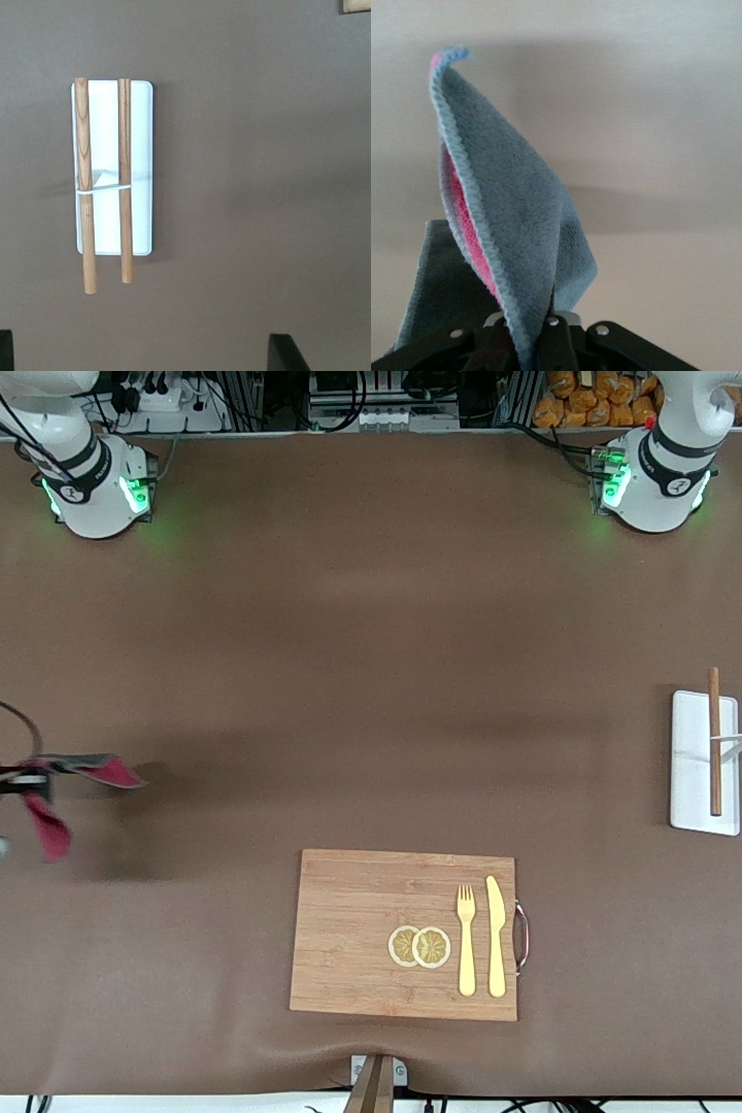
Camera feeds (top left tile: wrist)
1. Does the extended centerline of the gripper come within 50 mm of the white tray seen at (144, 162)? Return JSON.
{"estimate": false}
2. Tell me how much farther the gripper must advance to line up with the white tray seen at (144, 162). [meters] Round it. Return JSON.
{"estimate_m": 0.43}
